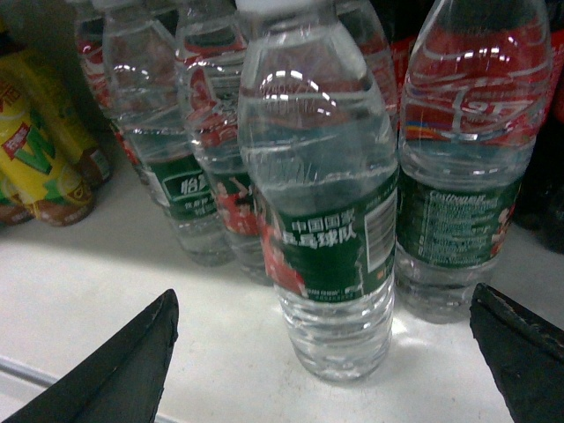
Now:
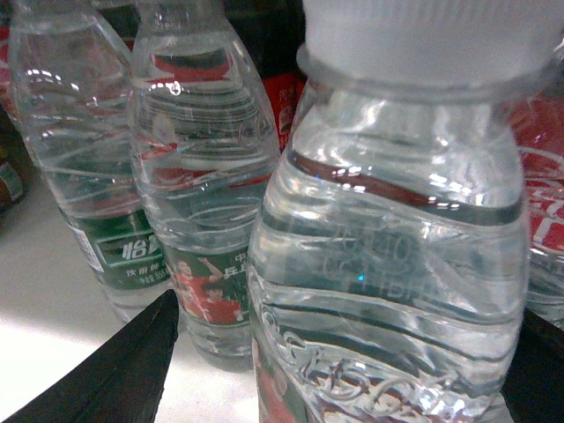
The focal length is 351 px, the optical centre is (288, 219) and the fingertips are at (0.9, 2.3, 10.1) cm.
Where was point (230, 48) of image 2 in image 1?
[234, 26]
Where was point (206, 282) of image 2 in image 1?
[237, 198]
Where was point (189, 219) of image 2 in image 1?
[219, 146]
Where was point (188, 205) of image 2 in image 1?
[218, 137]
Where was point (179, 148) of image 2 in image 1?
[212, 106]
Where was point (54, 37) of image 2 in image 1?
[128, 36]
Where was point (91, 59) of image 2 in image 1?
[152, 51]
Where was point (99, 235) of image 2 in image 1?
[165, 175]
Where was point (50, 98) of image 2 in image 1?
[129, 79]
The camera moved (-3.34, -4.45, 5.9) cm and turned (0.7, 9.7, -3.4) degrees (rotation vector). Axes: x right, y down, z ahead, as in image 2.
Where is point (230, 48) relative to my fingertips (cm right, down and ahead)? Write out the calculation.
Match in image 1: (234, 26)
Lens distortion: small
Corrected for the turn = (234, 26) rotated by (-0.7, -9.7, 3.4) degrees = (184, 19)
Shift in x = 184 - 230 = -46 px
Pixels from centre = 184 - 288 = -104 px
Depth = (focal length * move right - pixels from centre * move ahead) / shift = (351 * (-3.34) - (-104) * 5.9) / (-46) = (-1172.34 - (-613.6)) / (-46) = -558.74 / (-46) = 12.1 cm
Right of the camera = (x - centre x) * depth / focal length = (230 - 288) * 12.1 / 351 = -2.0 cm
Down from the camera = (y - centre y) * depth / focal length = (48 - 219) * 12.1 / 351 = -5.9 cm
From the fingertips = (right, down, depth) - fingertips = (-2.0, -5.9, 12.1) - (0.9, 2.3, 10.1) = (-2.9, -8.2, 2.0) cm
Would the fingertips close on that exact spot? no
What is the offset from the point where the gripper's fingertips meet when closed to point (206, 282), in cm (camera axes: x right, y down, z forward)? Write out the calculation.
Match in image 1: (237, 198)
Lens distortion: small
Corrected for the turn = (237, 198) rotated by (-0.7, -9.7, 3.4) degrees = (176, 197)
Shift in y = 197 - 282 = -85 px
Pixels from centre = 197 - 219 = -22 px
Depth = (focal length * move down - pixels from centre * move ahead) / shift = (351 * (-4.45) - (-22) * 5.9) / (-85) = (-1561.95 - (-129.8)) / (-85) = -1432.15 / (-85) = 16.8 cm
Right of the camera = (x - centre x) * depth / focal length = (206 - 288) * 16.8 / 351 = -3.9 cm
Down from the camera = (y - centre y) * depth / focal length = (282 - 219) * 16.8 / 351 = 3.0 cm
From the fingertips = (right, down, depth) - fingertips = (-3.9, 3.0, 16.8) - (0.9, 2.3, 10.1) = (-4.8, 0.7, 6.7) cm
Would the fingertips close on that exact spot? no
